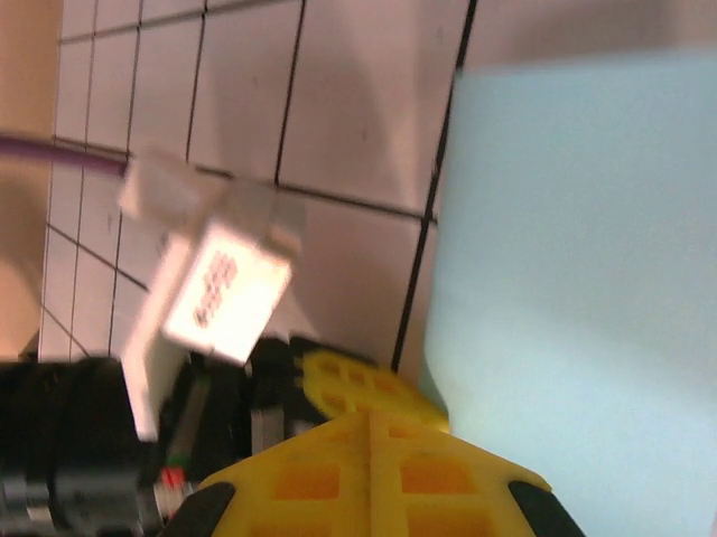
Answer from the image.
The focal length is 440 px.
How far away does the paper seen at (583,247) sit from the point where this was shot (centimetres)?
The camera is 14.3 centimetres from the paper seen at (583,247).
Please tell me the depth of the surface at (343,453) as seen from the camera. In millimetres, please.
Looks like 72 millimetres.
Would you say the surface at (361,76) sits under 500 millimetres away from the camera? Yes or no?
Yes.
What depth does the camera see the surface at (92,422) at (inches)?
Roughly 5.5 inches from the viewpoint.
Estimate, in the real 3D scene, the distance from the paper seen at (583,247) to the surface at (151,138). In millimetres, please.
Around 318 millimetres.
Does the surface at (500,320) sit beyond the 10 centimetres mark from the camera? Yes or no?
Yes.
